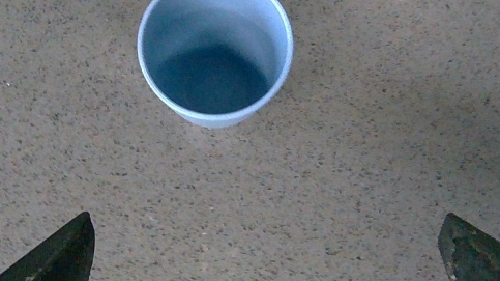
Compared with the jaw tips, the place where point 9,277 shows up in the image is lower.
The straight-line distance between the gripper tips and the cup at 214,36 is 0.203 m.
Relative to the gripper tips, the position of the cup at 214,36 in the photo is higher.
